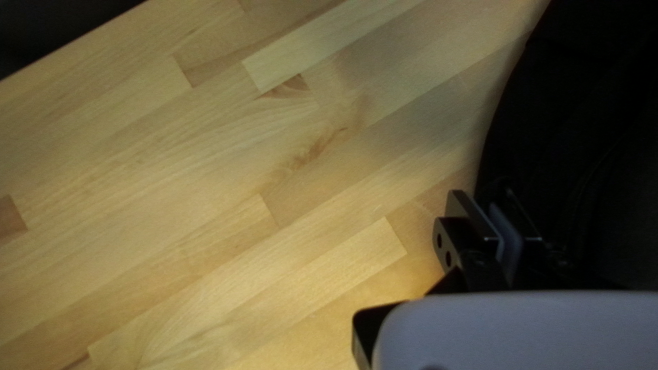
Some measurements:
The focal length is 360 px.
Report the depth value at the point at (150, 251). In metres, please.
Approximately 0.233 metres.
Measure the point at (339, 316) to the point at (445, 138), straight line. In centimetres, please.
Approximately 13.5 centimetres.
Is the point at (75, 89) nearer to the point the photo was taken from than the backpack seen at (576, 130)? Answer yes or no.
No.
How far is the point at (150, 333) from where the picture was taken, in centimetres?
Approximately 22.8 centimetres.
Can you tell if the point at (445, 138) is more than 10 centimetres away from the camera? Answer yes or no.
Yes.
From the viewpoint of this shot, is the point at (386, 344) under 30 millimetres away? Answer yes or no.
No.
